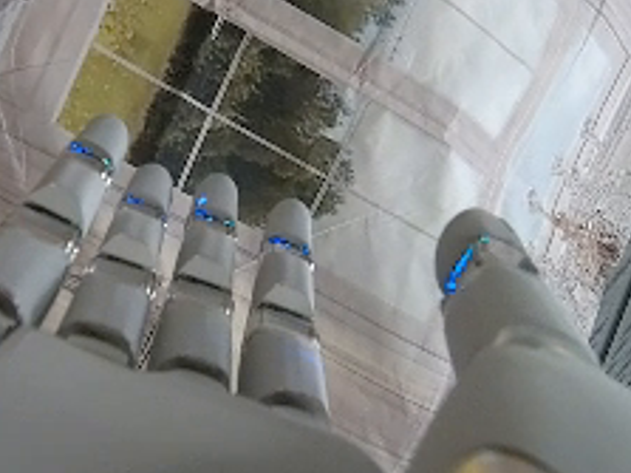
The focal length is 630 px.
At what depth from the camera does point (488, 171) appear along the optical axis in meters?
0.69

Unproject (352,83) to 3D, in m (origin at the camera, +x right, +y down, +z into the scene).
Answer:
(0.032, -0.136, 0.611)

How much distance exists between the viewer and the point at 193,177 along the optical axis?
59.0 centimetres

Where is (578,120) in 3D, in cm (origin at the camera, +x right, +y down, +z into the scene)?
(29.5, -12.3, 76.3)

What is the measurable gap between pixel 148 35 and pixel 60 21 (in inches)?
3.06

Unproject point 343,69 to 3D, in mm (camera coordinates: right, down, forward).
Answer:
(24, -148, 607)

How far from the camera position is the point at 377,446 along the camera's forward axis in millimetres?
691

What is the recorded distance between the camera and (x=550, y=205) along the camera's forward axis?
771 mm

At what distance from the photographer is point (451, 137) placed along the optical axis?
0.65 metres

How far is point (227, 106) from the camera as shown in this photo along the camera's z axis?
591 mm

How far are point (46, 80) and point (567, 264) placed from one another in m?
0.62

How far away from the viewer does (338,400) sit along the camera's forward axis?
2.206 feet

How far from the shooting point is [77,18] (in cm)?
52.8

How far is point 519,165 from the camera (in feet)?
2.36

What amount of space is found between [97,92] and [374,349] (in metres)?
0.36

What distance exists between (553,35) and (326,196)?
0.30 meters
